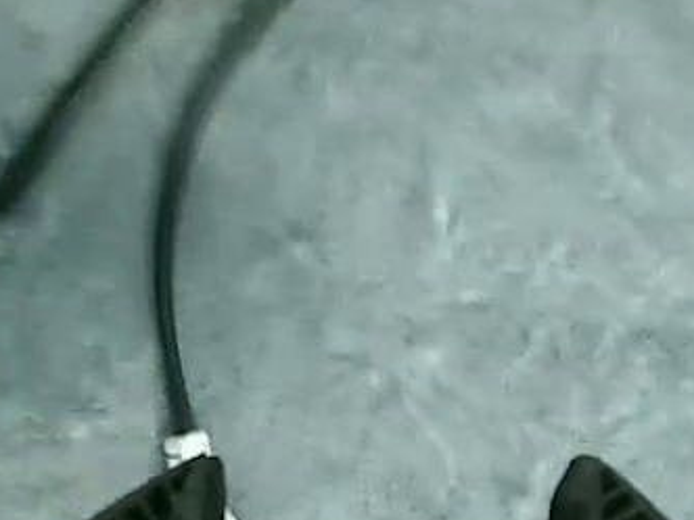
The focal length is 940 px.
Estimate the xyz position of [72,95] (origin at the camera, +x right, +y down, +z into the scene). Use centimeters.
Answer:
(-5.4, -3.3, 18.6)

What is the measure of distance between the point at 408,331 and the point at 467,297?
0.013 meters

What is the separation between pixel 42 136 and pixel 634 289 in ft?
0.395

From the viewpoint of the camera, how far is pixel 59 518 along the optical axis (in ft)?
0.599

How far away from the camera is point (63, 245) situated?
0.607ft

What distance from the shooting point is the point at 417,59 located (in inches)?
7.46

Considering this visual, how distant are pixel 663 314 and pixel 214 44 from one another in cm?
10.4

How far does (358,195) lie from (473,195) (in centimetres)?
2.3

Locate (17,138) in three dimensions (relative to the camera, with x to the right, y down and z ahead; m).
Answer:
(-0.065, -0.024, 0.186)

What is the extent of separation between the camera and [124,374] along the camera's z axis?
18.4cm

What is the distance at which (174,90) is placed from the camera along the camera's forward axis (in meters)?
0.188

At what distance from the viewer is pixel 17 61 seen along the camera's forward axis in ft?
0.614

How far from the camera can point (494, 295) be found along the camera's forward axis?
0.188m

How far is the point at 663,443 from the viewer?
7.40 inches

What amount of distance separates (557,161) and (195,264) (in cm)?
7.4

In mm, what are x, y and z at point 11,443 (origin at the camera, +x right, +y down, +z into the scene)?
(-66, 36, 183)

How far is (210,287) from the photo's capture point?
186 millimetres

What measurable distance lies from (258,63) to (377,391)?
0.227ft
